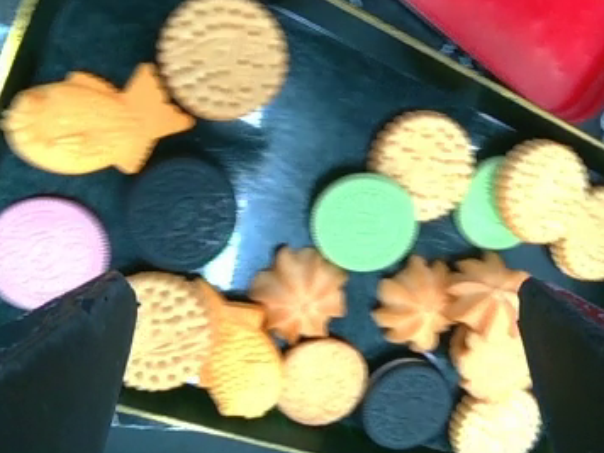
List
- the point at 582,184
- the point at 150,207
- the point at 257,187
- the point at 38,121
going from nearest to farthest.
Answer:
1. the point at 38,121
2. the point at 150,207
3. the point at 257,187
4. the point at 582,184

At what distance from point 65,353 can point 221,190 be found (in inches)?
5.97

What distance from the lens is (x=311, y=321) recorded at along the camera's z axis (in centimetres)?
28.3

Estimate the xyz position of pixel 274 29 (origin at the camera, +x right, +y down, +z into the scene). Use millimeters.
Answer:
(-11, -75, 251)

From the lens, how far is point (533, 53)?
0.297 meters

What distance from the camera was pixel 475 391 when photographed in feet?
0.987

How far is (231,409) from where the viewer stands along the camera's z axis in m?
0.275

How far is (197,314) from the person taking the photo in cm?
26.2

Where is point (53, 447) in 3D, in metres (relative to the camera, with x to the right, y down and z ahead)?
(-0.039, 0.035, 0.108)

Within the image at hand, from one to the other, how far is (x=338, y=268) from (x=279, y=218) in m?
0.034

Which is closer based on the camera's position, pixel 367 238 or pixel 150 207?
pixel 150 207

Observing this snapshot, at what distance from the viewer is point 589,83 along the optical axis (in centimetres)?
30.9

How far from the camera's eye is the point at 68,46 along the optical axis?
24.6cm

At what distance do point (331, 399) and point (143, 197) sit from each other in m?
0.123

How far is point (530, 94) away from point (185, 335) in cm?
18.8

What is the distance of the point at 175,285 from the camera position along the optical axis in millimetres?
261

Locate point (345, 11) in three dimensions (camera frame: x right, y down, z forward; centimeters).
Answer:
(1.7, -8.2, 24.9)

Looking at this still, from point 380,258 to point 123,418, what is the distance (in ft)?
0.434

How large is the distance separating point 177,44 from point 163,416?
0.472 feet

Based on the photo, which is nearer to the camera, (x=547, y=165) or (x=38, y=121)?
(x=38, y=121)

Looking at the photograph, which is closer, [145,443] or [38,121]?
[38,121]

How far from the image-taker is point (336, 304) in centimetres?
28.7

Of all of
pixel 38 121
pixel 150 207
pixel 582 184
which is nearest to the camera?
pixel 38 121
